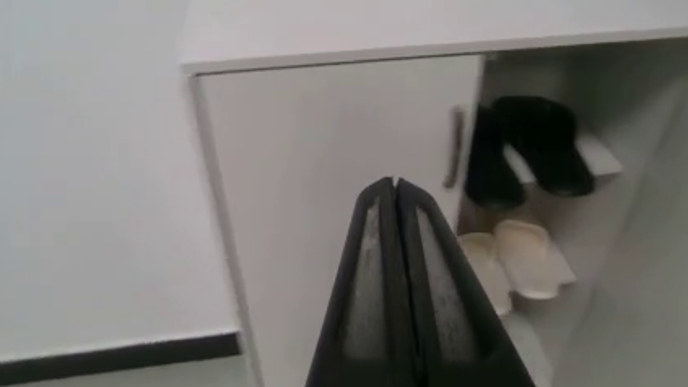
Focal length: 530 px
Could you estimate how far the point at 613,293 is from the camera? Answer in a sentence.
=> From the lens, the point at 613,293 is about 743 millimeters away.
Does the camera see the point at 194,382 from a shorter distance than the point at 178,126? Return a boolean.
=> False
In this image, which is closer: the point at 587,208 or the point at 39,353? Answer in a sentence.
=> Weighing the point at 587,208 against the point at 39,353 for camera distance, the nearer is the point at 587,208.
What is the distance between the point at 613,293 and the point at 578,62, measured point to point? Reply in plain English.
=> Straight-line distance, the point at 613,293 to the point at 578,62: 335 millimeters.
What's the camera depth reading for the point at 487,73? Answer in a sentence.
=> Looking through the camera, the point at 487,73 is about 815 millimeters away.
